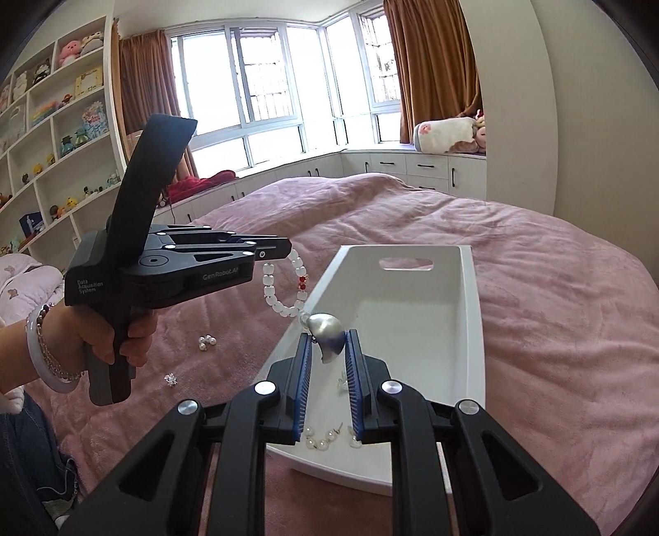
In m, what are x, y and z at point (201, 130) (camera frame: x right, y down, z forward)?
(-1.180, -1.332, 1.843)

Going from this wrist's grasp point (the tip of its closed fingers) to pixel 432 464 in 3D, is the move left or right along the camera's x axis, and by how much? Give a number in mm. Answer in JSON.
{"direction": "right", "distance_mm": 24}

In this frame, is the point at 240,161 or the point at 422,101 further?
the point at 240,161

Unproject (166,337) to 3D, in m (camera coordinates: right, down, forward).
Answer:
(-0.296, 0.115, 0.381)

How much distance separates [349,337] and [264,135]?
2694 mm

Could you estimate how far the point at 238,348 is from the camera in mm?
352

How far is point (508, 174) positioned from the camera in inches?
36.33

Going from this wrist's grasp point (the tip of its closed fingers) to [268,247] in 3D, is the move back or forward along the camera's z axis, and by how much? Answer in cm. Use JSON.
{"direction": "forward", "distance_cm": 7.5}

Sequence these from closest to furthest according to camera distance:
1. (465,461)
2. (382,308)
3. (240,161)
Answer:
(465,461), (382,308), (240,161)

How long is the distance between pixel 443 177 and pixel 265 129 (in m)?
1.778

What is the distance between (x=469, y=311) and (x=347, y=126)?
3097mm

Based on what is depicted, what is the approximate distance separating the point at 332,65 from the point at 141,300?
3347 mm

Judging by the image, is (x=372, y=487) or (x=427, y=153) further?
(x=427, y=153)

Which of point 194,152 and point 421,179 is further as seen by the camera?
point 194,152

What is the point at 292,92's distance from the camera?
87.83 inches

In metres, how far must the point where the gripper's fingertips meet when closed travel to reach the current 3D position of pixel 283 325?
0.263

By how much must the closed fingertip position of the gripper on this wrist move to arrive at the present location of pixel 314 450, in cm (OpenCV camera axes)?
(-1.7, 14.8, 9.1)

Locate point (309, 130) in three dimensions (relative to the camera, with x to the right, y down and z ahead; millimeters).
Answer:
(-234, -1653, 2562)

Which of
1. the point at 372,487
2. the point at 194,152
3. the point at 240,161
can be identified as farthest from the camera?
the point at 240,161

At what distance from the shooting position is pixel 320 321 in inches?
4.76

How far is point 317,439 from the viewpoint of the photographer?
0.754 ft

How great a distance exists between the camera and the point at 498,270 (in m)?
0.381

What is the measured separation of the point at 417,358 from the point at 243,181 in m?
1.780

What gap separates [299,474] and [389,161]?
202.9 centimetres

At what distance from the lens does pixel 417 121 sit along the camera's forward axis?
1.770 m

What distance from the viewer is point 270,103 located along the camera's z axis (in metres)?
2.173

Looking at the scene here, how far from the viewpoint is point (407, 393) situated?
74 mm
